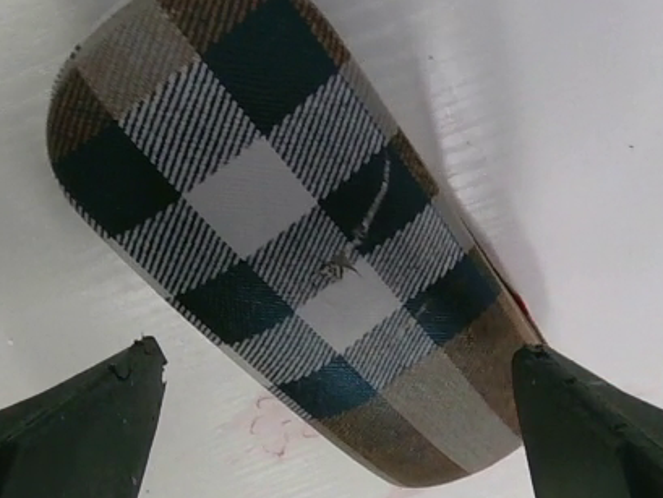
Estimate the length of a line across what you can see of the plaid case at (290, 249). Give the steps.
Actual size ≈ 5.7 cm
Opposite edges: (194, 324), (413, 154)
Size in the image = √((413 − 194)² + (324 − 154)²) = 277 px
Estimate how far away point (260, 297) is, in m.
0.13
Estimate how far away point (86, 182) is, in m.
0.11
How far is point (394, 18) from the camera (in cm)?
13.9
